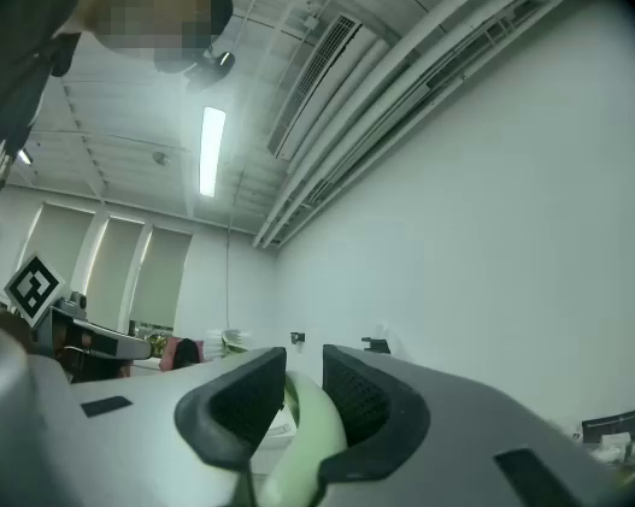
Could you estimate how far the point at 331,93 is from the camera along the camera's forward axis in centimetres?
109.0

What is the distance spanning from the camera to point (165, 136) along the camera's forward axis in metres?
1.353

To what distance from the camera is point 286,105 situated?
1.177 m

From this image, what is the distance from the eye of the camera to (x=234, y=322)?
8.445 feet

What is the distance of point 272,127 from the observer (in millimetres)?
1372

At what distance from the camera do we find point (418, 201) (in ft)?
3.534

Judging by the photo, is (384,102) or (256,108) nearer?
(384,102)

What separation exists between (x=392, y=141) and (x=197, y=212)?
293.6cm

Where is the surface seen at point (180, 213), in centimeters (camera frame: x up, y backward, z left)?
(66.7, -249.3, 223.2)

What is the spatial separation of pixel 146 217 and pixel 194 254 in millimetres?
1136

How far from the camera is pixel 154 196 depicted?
213.9 centimetres

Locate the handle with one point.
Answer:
[300, 440]

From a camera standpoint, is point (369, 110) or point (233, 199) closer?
point (369, 110)

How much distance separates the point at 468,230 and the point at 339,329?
120.0 centimetres

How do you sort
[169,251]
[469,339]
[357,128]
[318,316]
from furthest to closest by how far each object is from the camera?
[169,251]
[318,316]
[357,128]
[469,339]

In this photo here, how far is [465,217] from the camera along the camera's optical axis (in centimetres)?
80.1

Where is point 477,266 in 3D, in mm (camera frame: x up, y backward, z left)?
(-58, -715, -768)

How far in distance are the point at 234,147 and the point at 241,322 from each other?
96.02 inches
